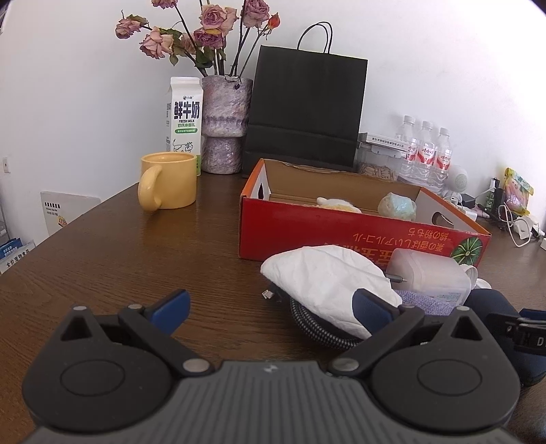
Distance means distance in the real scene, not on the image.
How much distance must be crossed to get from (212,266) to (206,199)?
21.0 cm

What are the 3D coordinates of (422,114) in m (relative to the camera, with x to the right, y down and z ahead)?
(0.438, -0.327, 0.589)

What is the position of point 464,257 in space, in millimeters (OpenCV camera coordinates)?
(252, 38, 261)

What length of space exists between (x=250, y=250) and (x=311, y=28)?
1.948ft

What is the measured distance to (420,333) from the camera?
3.14 inches

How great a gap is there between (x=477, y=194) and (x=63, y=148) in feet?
5.021

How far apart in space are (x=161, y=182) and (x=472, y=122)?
2.867ft

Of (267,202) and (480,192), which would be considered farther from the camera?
(480,192)

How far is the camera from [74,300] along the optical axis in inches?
6.89

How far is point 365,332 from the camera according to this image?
0.154 meters

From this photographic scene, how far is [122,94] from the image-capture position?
24.74 inches

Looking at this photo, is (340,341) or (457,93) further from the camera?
(457,93)

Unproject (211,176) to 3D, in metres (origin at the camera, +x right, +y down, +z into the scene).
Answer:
(-0.140, -0.120, 0.578)

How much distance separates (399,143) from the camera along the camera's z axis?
47.1 cm

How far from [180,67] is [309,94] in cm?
38.9

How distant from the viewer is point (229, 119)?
0.541 meters

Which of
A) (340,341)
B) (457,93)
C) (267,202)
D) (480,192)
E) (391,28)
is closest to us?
(340,341)

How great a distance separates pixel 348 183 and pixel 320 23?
0.472 meters

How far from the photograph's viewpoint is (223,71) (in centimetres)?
49.7

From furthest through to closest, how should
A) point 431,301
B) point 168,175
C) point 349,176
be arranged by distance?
point 349,176 → point 168,175 → point 431,301

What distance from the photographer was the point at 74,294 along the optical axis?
18.1 centimetres

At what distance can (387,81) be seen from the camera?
565 mm

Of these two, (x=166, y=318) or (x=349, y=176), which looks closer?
(x=166, y=318)
